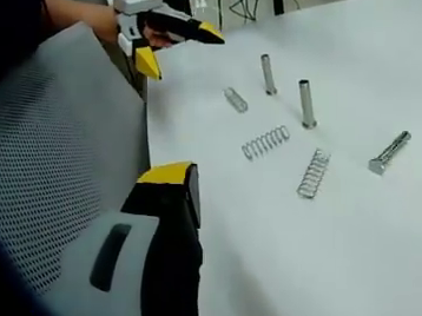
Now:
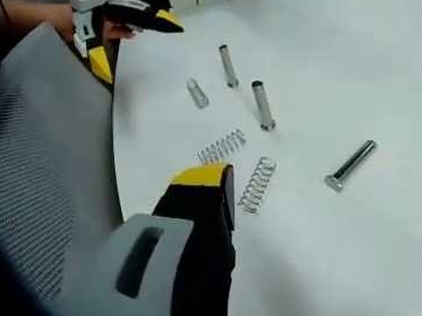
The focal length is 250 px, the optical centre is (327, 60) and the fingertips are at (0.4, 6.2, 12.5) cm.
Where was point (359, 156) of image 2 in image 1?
[397, 145]
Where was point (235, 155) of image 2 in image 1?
[278, 148]
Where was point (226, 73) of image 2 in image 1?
[266, 81]
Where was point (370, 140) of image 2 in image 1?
[406, 131]
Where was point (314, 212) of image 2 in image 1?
[361, 193]
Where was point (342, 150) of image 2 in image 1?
[381, 141]
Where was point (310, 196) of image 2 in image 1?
[356, 179]
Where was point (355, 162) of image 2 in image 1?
[394, 149]
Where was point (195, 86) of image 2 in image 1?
[232, 93]
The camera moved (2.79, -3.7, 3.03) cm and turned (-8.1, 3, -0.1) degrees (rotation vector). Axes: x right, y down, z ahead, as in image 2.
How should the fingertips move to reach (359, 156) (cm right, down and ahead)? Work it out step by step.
Same point in image 1: (397, 145)
Lens distortion: small
Corrected for the turn = (397, 145) rotated by (8.1, -3, 0.1) degrees = (381, 106)
Shift in y = 106 - 156 = -50 px
Pixels from centre = 106 - 60 = 46 px
Depth = (focal length · move down - pixels from centre · move ahead) / shift = (250 · (-3.7) - 46 · 3.03) / (-50) = (-925 - 139.38) / (-50) = -1064.38 / (-50) = 21.3 cm
Right of the camera ≈ 2.9 cm
Down from the camera ≈ 8.7 cm
Offset = (right, down, depth) - fingertips = (2.9, 8.7, 21.3) - (0.4, 6.2, 12.5) = (2.5, 2.5, 8.8) cm
Would closing now pinch that exact spot? no
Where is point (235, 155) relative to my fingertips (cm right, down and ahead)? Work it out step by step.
Same point in image 1: (278, 148)
Lens distortion: too large to triangulate
Depth ≈ 22.2 cm
Right of the camera ≈ -9.1 cm
Down from the camera ≈ 9.3 cm
Offset = (right, down, depth) - fingertips = (-9.1, 9.3, 22.2) - (0.4, 6.2, 12.5) = (-9.5, 3.1, 9.7) cm
Would closing now pinch that exact spot? no
